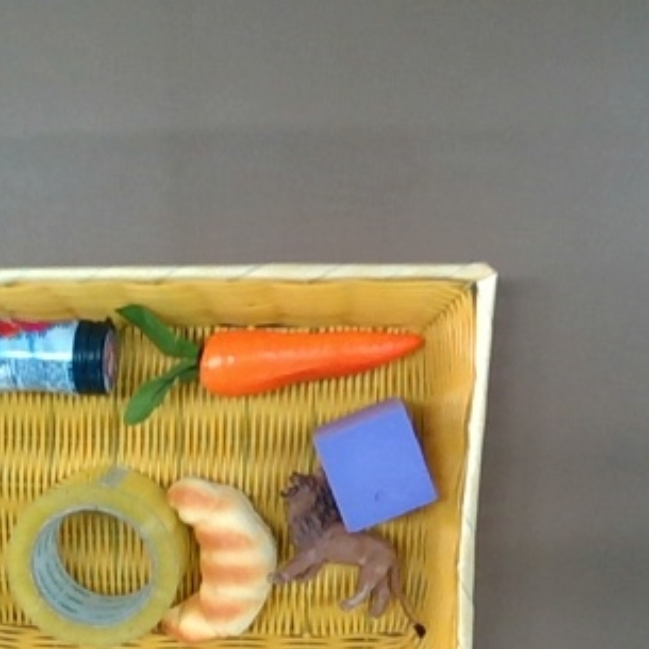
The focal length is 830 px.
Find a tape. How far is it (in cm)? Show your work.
Location: (62, 605)
Edge pixels: (17, 601), (176, 521)
Size in the image = sqrt((176 - 17)^2 + (601 - 521)^2) = 178 px
True size: about 11.7 cm
Distance from the camera = focal length * true size / size in the image = 830 * 11.7 / 178 = 54.6 cm
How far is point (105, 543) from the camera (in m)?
0.579
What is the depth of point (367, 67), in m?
0.521
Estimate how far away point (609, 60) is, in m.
0.517
